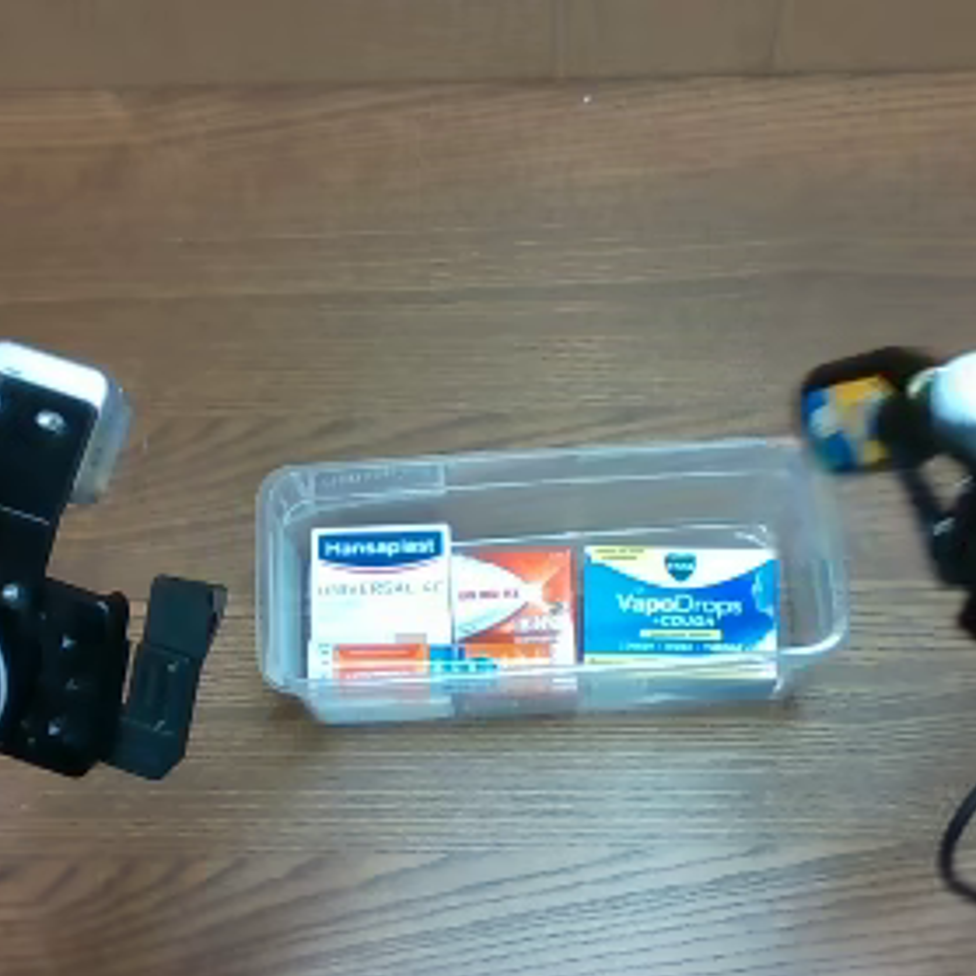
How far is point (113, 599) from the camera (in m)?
0.503
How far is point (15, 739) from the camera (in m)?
0.523
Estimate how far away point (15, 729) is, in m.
0.522
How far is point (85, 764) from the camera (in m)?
0.520
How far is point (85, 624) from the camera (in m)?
0.503
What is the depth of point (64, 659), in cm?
50.9
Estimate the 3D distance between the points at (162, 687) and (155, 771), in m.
0.031
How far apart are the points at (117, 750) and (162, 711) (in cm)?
2.4
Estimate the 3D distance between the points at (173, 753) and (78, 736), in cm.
3.3
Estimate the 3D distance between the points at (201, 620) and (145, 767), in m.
0.056
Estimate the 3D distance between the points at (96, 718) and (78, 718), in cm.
0.6
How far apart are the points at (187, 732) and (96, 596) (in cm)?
6.2
